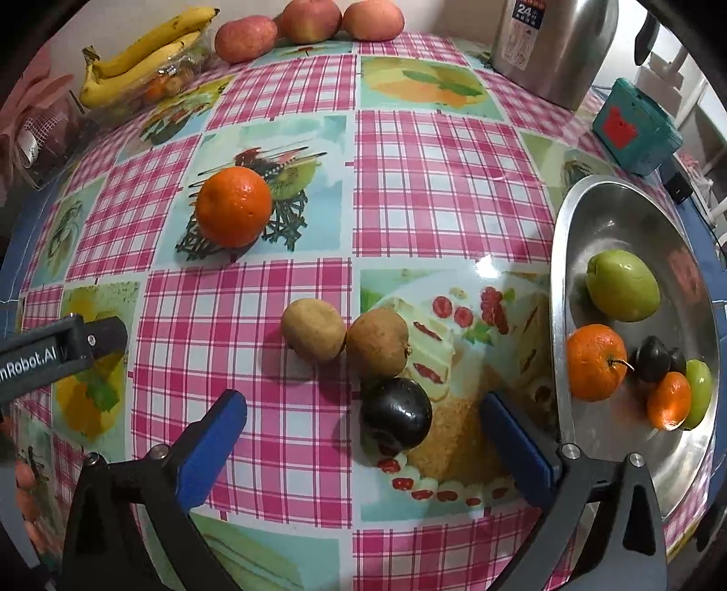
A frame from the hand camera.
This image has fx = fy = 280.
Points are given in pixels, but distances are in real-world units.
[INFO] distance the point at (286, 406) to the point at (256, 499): 4.8 centimeters
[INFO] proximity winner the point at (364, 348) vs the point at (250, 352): The point at (364, 348)
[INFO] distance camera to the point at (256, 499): 9.7 centimeters
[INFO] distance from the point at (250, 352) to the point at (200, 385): 3.1 centimeters
